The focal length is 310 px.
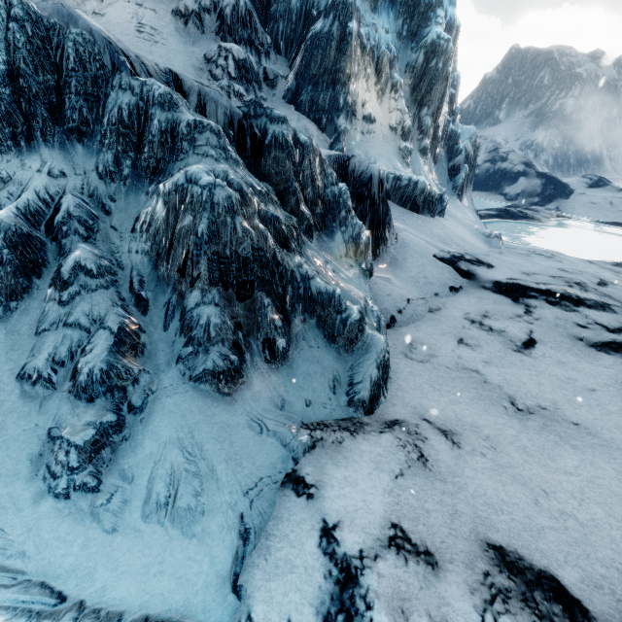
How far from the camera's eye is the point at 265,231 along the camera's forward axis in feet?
15.9

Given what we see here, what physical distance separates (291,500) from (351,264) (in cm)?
524

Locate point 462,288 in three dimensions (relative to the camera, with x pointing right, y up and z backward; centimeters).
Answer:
(477, 72, -981)

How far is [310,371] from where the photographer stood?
4.91 meters

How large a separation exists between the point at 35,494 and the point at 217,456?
5.22 ft

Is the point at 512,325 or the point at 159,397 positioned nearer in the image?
the point at 159,397

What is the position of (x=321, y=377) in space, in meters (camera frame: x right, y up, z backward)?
(0.16, -1.05, -4.93)

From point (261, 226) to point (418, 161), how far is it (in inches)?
606

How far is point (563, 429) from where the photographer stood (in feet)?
16.8

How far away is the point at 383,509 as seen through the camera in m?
3.48

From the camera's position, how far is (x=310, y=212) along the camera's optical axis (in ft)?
23.3

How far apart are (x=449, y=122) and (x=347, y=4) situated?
8.84 meters

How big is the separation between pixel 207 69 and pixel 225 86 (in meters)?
1.52

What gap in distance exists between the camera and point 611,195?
121 ft

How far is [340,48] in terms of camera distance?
45.3ft

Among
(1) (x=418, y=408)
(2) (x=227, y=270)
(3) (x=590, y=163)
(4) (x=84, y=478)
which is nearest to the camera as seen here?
(4) (x=84, y=478)

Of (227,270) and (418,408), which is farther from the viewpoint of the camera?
(418,408)

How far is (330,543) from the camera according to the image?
3.13 metres

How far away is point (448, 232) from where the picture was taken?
46.0 feet

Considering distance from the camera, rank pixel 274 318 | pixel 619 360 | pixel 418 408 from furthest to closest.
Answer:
pixel 619 360, pixel 418 408, pixel 274 318

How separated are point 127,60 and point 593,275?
16.5 m

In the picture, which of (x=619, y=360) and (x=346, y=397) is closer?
(x=346, y=397)

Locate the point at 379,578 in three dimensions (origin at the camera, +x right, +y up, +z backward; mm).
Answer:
(638, -2492, -2895)
